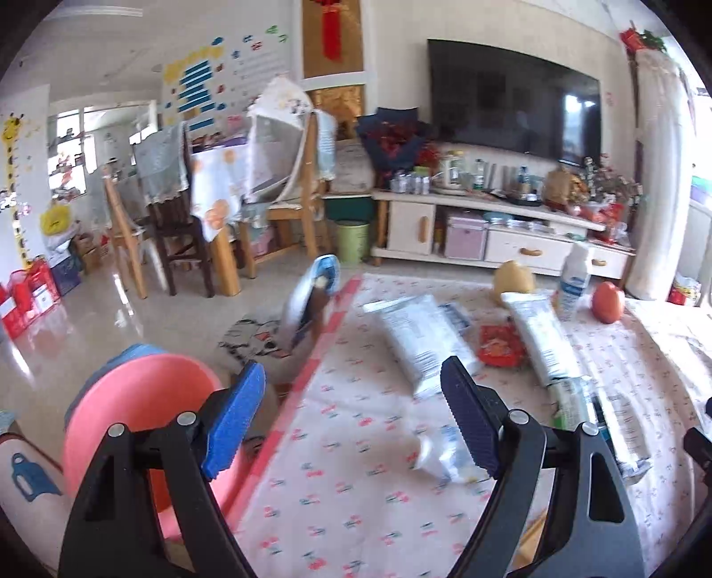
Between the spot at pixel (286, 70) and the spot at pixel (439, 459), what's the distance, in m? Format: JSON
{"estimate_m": 2.12}
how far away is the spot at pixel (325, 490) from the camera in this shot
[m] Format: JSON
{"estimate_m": 0.18}
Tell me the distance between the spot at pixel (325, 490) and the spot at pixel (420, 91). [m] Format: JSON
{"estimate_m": 1.81}
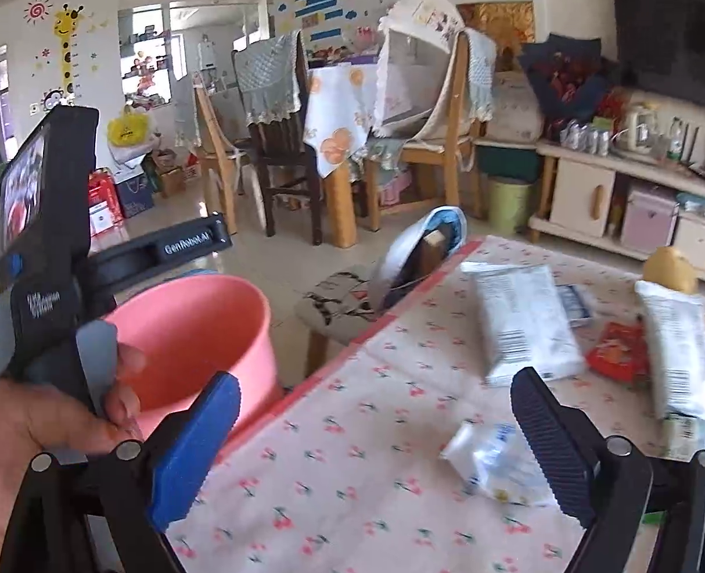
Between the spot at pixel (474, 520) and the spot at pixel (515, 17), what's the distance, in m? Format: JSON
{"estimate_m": 1.86}
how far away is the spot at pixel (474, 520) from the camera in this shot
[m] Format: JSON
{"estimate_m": 0.18}
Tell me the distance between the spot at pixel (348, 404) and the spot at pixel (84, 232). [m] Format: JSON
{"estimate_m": 0.23}
